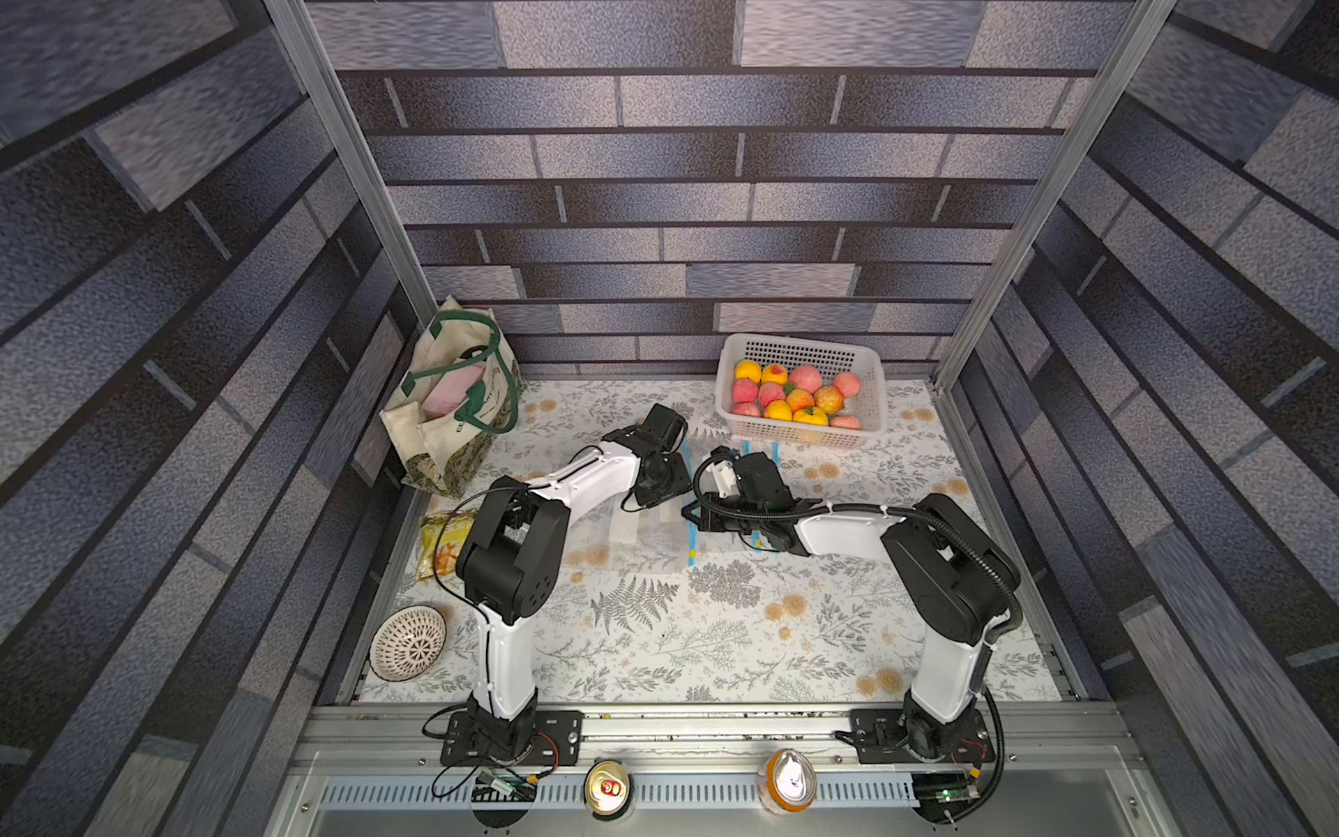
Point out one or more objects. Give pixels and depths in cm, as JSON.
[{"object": "white plastic mesh basket", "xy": [773, 389], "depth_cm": 112.7}, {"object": "clear zip-top bag blue zipper", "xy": [664, 524], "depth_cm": 97.7}, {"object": "white round strainer bowl", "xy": [408, 641], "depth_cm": 83.1}, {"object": "orange clear bottle", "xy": [788, 781], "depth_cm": 62.4}, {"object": "canvas tote bag green handles", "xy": [462, 395], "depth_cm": 91.7}]
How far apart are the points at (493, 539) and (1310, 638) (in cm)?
87.9
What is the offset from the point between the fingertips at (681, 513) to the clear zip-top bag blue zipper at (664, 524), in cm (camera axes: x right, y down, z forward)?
-3.2, 2.9, 4.4
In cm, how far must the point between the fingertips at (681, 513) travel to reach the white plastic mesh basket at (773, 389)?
37.3
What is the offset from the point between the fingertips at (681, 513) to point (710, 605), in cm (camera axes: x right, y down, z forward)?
5.1, 15.3, -4.6
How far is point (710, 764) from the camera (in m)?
0.749
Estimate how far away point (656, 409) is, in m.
0.800
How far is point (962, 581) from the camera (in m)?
0.508
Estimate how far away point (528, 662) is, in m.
0.629
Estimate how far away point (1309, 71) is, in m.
0.530
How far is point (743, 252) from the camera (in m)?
1.032
